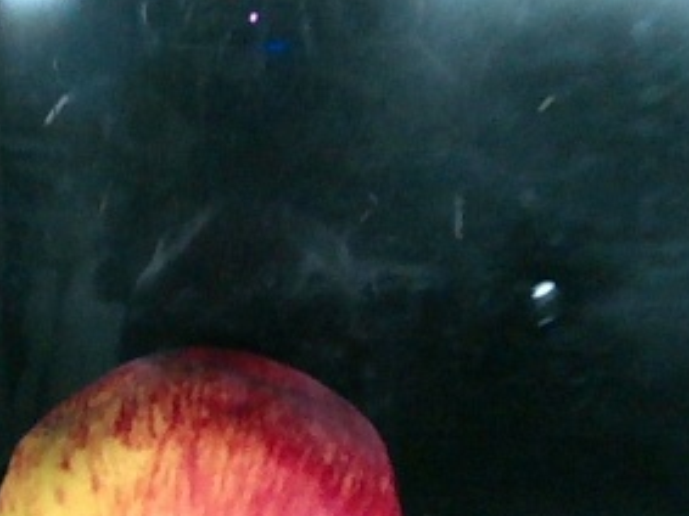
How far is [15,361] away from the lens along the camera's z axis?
20.4 centimetres

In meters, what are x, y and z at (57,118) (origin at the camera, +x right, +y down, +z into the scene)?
(-0.060, -0.029, 0.191)

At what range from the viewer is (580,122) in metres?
0.194

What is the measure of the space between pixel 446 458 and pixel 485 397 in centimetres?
1.6

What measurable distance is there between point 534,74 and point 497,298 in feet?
0.154

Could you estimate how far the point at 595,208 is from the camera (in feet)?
0.650

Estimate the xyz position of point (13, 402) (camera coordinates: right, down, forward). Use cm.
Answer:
(-7.4, 3.3, 20.7)

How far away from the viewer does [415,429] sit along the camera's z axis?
8.24 inches

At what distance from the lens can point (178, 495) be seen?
12.6 centimetres

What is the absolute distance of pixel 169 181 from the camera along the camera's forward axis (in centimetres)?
19.5

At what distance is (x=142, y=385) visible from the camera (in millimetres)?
144

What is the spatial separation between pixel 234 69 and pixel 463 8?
0.047 metres

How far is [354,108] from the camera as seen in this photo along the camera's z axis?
192 millimetres

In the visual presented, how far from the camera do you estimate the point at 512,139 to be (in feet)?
0.639

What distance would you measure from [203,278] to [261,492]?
0.081m

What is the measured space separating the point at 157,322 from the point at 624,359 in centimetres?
10.0

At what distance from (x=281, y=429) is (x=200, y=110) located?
0.080 metres

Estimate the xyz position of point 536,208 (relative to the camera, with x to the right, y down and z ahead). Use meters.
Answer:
(0.039, -0.010, 0.198)
